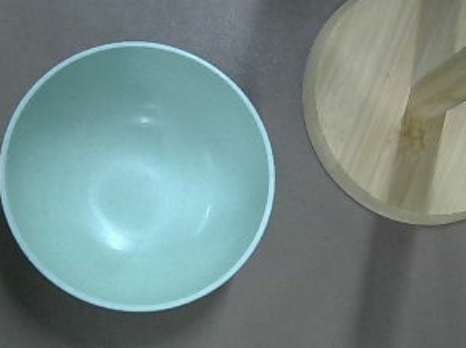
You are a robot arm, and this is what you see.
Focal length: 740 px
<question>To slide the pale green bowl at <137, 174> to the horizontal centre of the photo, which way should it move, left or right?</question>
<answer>Right.</answer>
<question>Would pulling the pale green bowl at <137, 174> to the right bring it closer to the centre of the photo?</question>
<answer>Yes.</answer>
